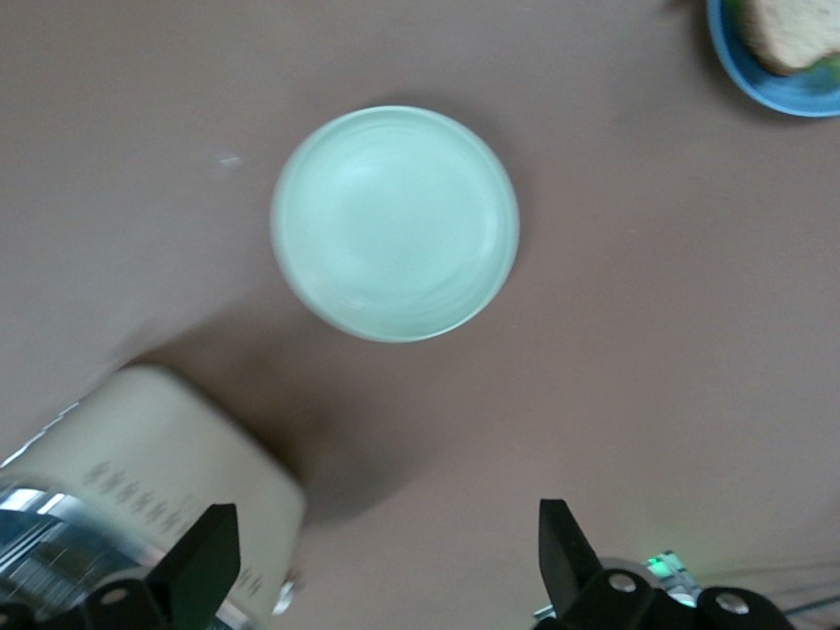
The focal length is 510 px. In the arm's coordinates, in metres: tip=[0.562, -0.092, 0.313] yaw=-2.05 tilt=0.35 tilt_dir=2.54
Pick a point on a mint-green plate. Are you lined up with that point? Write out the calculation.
Mint-green plate: pixel (395, 217)
Where the gripper would land: (425, 242)
Error right in the image ≈ -0.025 m
Error up in the image ≈ 0.023 m
Image right, in the arm's axes = (cos(yaw), sin(yaw)) = (cos(-2.05), sin(-2.05)) = (-0.461, -0.887)
Image up, in the arm's axes = (-sin(yaw), cos(yaw)) = (0.887, -0.461)
Move = error right × image right + error up × image up = -0.025 × (-0.461, -0.887) + 0.023 × (0.887, -0.461) = (0.032, 0.012) m
Goal = tip + move = (0.562, -0.092) + (0.032, 0.012) = (0.594, -0.080) m
Length of the move = √(0.032² + 0.012²) = 0.034 m
Lined up (within 0.02 m)? 0.034 ≥ 0.02, so no
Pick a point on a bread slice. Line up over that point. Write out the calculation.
Bread slice: pixel (789, 33)
Where the gripper would land: (425, 242)
Error right in the image ≈ 0.262 m
Error up in the image ≈ 0.153 m
Image right, in the arm's axes = (cos(yaw), sin(yaw)) = (cos(-2.05), sin(-2.05)) = (-0.461, -0.887)
Image up, in the arm's axes = (-sin(yaw), cos(yaw)) = (0.887, -0.461)
Move = error right × image right + error up × image up = 0.262 × (-0.461, -0.887) + 0.153 × (0.887, -0.461) = (0.015, -0.303) m
Goal = tip + move = (0.562, -0.092) + (0.015, -0.303) = (0.577, -0.395) m
Length of the move = √(0.015² + (-0.303)²) = 0.303 m
Lined up before moving (within 0.02 m)? 0.303 ≥ 0.02, so no
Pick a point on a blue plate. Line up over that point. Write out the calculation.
Blue plate: pixel (809, 92)
Where the gripper would land: (425, 242)
Error right in the image ≈ 0.296 m
Error up in the image ≈ 0.114 m
Image right, in the arm's axes = (cos(yaw), sin(yaw)) = (cos(-2.05), sin(-2.05)) = (-0.461, -0.887)
Image up, in the arm's axes = (-sin(yaw), cos(yaw)) = (0.887, -0.461)
Move = error right × image right + error up × image up = 0.296 × (-0.461, -0.887) + 0.114 × (0.887, -0.461) = (-0.035, -0.315) m
Goal = tip + move = (0.562, -0.092) + (-0.035, -0.315) = (0.527, -0.407) m
Length of the move = √((-0.035)² + (-0.315)²) = 0.317 m
Lined up before moving (within 0.02 m)? 0.317 ≥ 0.02, so no
